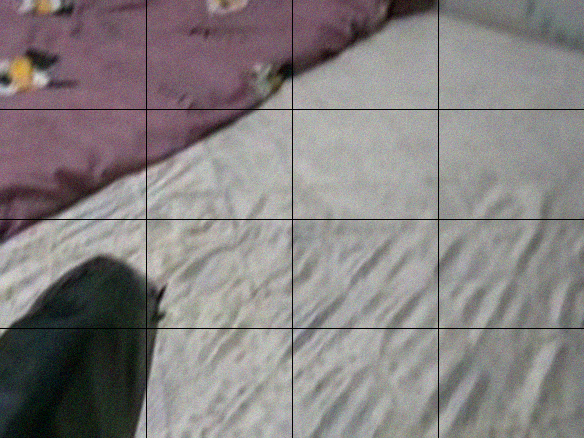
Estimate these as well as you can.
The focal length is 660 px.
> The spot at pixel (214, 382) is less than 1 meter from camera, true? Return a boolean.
true
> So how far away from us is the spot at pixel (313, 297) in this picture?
The depth is 0.658 meters.
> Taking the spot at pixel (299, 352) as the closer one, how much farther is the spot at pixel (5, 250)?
0.093 meters farther.
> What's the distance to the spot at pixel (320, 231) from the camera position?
Depth: 0.754 meters.
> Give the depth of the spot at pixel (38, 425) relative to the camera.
0.062 meters or so.
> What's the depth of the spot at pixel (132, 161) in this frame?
It's about 0.826 meters away.
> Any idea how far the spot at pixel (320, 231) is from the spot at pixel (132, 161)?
roughly 0.251 meters
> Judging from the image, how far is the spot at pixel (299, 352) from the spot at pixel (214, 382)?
My estimate is 0.082 meters.
